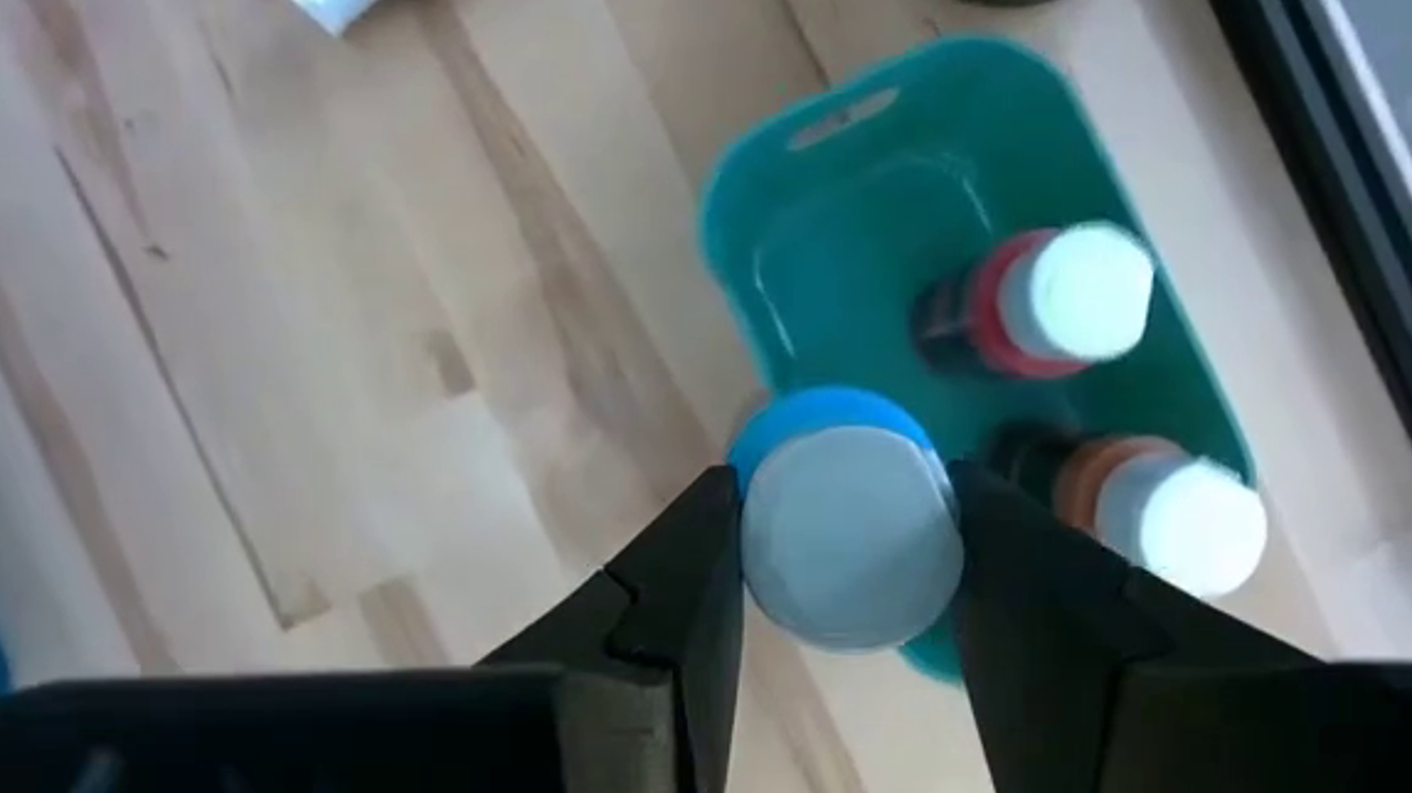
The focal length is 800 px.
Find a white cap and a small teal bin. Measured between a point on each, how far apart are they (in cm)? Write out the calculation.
White cap: at (848, 525), depth ≈ 9.3 cm
Small teal bin: at (937, 158), depth ≈ 25.9 cm
Gap across the image ≈ 9.7 cm
Depth gap = 25.9 − 9.3 = 16.6 cm
Total distance = √(gap across the image² + depth gap²) = √(9.7² + 16.6²) = 19.2 cm
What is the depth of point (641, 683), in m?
0.056
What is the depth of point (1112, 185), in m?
0.205
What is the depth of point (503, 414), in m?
0.255
